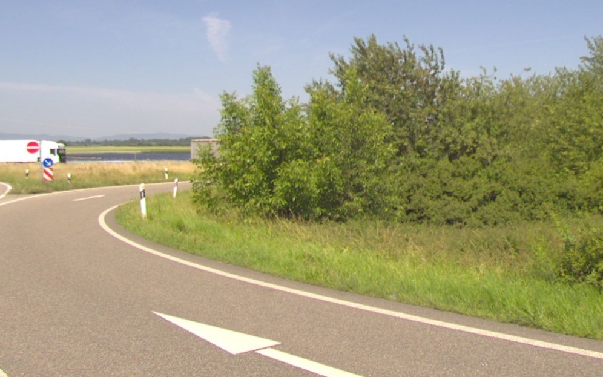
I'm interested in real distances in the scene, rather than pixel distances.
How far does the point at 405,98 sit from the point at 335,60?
377cm

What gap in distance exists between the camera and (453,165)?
78.8ft

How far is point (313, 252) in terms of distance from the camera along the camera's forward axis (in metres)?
10.3

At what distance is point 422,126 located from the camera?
28.2 m

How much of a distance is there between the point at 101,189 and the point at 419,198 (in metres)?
26.7

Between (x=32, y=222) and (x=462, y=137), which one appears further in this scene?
(x=462, y=137)

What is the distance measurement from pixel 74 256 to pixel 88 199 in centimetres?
2171

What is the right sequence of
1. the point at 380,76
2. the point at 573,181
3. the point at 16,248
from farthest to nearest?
the point at 380,76 → the point at 573,181 → the point at 16,248

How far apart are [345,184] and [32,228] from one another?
8743 millimetres

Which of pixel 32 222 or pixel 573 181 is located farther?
pixel 573 181

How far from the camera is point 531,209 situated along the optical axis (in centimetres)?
2146

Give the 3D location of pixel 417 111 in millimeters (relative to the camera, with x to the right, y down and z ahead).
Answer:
(5329, -3444, 27173)

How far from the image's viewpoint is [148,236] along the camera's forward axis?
14308mm

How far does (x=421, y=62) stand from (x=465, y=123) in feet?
12.1

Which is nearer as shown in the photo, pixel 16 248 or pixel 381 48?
pixel 16 248

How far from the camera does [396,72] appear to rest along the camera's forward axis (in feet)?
92.6

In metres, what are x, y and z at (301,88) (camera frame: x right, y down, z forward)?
(0.05, -4.54, 27.91)

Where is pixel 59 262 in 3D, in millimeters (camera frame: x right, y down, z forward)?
(-4068, 1214, 10697)

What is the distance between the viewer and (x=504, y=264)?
968cm

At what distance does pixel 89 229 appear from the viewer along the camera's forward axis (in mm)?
17045

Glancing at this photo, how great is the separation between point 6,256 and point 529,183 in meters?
17.8

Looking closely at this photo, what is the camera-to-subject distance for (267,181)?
17.7m

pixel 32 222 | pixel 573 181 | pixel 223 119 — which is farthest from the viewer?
pixel 573 181
